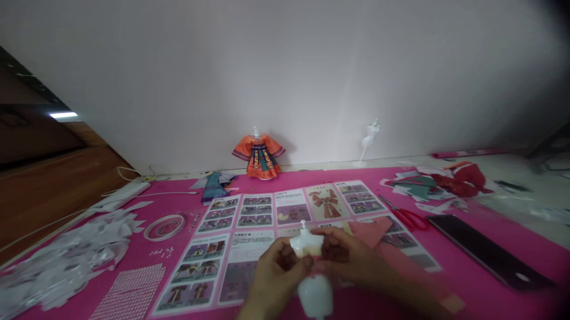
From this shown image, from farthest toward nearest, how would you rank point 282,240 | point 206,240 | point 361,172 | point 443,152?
point 443,152, point 361,172, point 206,240, point 282,240

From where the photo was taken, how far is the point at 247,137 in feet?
1.522

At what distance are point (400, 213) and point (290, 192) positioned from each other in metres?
0.314

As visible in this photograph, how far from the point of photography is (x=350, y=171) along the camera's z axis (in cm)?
60.0

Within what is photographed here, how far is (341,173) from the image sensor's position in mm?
588

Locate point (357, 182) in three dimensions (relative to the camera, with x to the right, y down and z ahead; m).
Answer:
(0.231, 0.093, 0.478)

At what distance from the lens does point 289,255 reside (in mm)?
237

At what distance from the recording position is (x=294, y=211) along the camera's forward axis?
1.310 feet

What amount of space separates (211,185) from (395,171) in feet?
2.401

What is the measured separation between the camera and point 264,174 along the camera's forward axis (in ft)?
1.725

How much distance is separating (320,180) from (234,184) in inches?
13.25

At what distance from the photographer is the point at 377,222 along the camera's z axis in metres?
0.345

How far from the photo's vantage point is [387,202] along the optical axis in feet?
1.382

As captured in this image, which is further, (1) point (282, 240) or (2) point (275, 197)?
(2) point (275, 197)

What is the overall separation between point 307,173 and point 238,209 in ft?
1.064

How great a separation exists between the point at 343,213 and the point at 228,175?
1.548 feet

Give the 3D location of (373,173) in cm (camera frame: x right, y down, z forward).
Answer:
(34.7, 6.3, 58.0)

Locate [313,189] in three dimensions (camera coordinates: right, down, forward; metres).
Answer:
(0.078, 0.122, 0.465)

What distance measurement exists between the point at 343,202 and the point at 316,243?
0.715ft

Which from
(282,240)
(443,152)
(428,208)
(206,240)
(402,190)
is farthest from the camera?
(443,152)

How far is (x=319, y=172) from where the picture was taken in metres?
0.604

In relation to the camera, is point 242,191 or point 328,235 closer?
point 328,235

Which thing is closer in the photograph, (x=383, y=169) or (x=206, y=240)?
(x=206, y=240)
